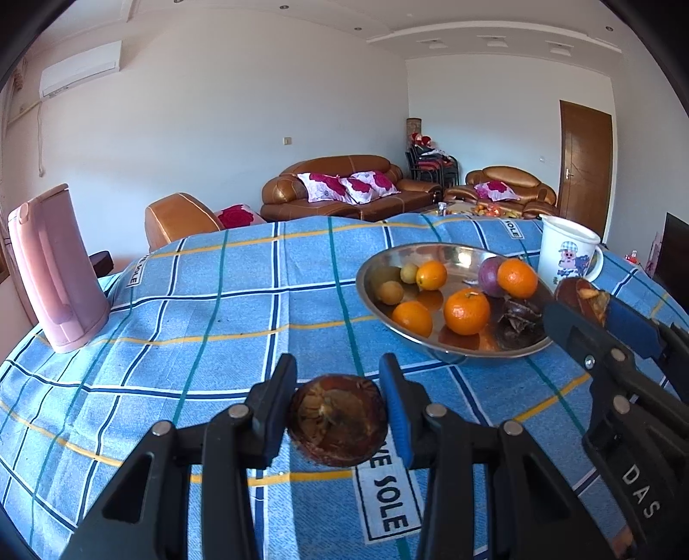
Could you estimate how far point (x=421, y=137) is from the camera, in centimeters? Along the camera's viewing axis, point (x=421, y=137) is 349.5 centimeters out.
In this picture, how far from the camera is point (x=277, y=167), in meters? Relative to the camera, point (x=277, y=167) sits at a depth of 2.552 meters.
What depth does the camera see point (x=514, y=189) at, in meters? Point (x=514, y=189) appears at a camera distance of 2.715 meters.
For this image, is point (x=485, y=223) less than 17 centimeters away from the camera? no
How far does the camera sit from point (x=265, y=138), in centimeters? In this image, the depth of point (x=265, y=138) is roughly 233.0 centimeters.
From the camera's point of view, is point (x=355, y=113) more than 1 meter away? yes
